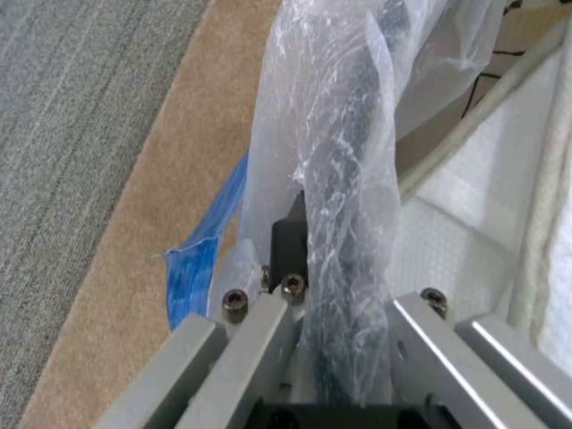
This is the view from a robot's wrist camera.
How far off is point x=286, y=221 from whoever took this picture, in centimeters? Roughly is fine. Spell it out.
thirteen centimetres
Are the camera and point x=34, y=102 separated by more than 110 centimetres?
no
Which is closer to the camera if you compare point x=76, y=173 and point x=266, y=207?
point x=266, y=207
